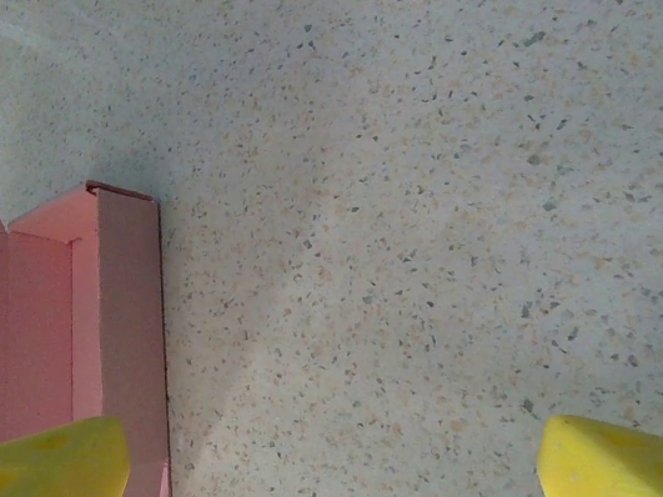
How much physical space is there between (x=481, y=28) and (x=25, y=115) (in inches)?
15.27

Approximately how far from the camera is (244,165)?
25.3 centimetres

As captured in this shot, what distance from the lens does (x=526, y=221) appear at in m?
0.171

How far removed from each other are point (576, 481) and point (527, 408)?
0.288ft

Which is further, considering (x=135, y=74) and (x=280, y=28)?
(x=135, y=74)

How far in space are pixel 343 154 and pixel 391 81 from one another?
0.119ft

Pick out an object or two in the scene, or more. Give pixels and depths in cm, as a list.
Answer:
- box (110, 330): 24.7 cm

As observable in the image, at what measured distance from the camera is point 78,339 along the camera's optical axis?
1.053 feet

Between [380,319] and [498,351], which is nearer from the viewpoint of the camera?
[498,351]

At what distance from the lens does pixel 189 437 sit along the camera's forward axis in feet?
0.835

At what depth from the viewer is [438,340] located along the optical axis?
0.184 meters

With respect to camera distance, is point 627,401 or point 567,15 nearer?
point 627,401

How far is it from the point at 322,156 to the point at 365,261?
0.054m

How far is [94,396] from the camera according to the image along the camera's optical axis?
304 millimetres

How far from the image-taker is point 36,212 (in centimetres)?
28.6

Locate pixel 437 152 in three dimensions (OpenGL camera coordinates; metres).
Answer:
(0.042, 0.037, -0.193)

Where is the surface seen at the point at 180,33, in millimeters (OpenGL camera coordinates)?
(-92, 131, -296)

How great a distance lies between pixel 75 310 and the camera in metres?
0.327
